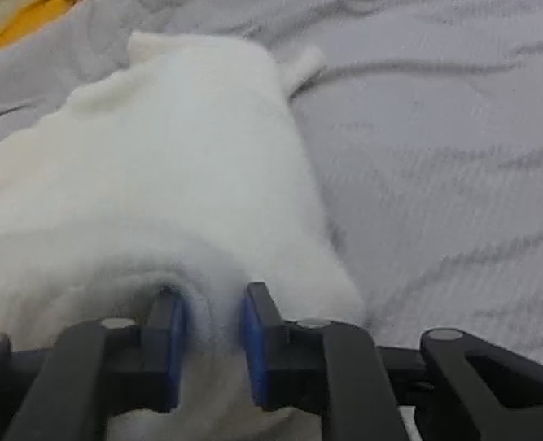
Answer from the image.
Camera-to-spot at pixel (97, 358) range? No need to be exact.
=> 85 mm
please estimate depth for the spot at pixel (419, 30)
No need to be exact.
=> 545 mm
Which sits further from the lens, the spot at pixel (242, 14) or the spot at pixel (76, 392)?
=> the spot at pixel (242, 14)
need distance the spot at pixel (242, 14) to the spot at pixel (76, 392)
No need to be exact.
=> 646 mm
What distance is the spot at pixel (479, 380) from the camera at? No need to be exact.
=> 80 mm
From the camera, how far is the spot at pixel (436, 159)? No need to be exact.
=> 384 mm
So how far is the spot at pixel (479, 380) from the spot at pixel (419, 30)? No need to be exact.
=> 519 mm
